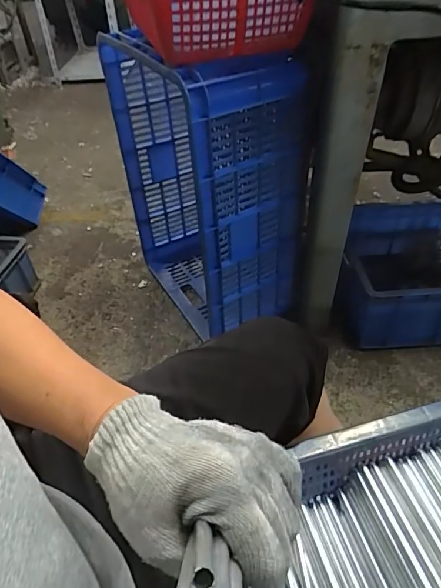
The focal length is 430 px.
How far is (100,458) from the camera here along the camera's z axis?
0.799 feet

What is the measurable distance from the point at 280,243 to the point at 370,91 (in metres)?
0.336

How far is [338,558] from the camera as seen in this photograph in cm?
42.9

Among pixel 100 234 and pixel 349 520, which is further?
pixel 100 234

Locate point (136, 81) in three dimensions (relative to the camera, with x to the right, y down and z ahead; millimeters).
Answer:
(-188, -477, 969)

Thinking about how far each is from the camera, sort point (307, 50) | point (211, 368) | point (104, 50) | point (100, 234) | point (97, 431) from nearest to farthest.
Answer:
point (97, 431), point (211, 368), point (307, 50), point (104, 50), point (100, 234)

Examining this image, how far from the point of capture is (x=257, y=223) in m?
0.855

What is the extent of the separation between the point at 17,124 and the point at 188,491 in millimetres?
2547

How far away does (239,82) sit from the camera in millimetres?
662

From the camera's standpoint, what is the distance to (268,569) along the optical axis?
19.3 cm

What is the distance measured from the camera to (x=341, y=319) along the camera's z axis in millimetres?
967

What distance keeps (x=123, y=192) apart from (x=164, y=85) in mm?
774

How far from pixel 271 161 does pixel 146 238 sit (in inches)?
22.72

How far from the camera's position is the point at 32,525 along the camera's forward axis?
0.650ft

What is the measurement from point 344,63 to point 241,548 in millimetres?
653

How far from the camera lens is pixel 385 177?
1.476 metres

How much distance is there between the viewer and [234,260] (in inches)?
34.17

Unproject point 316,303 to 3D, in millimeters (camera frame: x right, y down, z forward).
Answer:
(216, 20, 972)

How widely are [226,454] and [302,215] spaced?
2.305ft

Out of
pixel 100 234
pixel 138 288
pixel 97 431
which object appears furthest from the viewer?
pixel 100 234

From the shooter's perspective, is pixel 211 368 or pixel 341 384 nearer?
pixel 211 368

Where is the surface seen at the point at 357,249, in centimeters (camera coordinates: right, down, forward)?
(40.4, -13.3, 127.7)

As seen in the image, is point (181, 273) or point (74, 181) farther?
point (74, 181)
